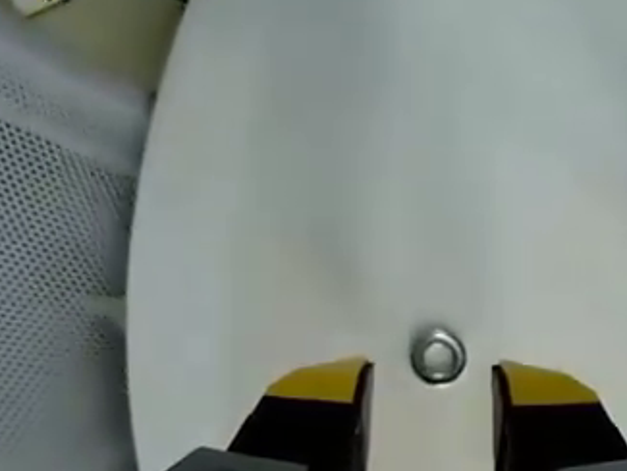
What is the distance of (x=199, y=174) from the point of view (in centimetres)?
17.7

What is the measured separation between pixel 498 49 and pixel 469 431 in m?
0.165

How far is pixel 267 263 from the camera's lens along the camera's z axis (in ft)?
0.521

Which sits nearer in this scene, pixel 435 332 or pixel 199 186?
pixel 435 332

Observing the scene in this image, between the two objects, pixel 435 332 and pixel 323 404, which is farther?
pixel 435 332

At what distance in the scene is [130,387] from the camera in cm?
15.9

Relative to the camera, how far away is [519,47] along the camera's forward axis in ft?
0.524

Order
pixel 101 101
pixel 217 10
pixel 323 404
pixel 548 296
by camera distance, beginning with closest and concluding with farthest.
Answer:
1. pixel 323 404
2. pixel 548 296
3. pixel 101 101
4. pixel 217 10

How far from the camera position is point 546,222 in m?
0.137

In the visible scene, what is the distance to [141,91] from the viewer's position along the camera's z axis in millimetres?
199

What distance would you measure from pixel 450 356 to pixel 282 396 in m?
0.070

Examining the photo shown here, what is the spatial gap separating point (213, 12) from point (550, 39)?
0.606ft

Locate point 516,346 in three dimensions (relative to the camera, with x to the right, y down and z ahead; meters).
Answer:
(0.069, 0.041, 0.129)

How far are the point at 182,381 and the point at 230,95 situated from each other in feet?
0.420

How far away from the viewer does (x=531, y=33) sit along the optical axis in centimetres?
16.0

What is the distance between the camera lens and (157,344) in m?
0.161

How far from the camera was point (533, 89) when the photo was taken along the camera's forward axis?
15.3 centimetres

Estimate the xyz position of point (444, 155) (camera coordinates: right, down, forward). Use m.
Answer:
(0.052, -0.032, 0.154)

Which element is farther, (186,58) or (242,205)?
(186,58)

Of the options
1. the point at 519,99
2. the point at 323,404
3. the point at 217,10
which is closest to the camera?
the point at 323,404

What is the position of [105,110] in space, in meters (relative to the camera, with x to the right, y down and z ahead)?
(-0.112, -0.059, 0.188)

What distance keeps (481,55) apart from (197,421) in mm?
200

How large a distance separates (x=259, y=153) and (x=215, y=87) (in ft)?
0.157
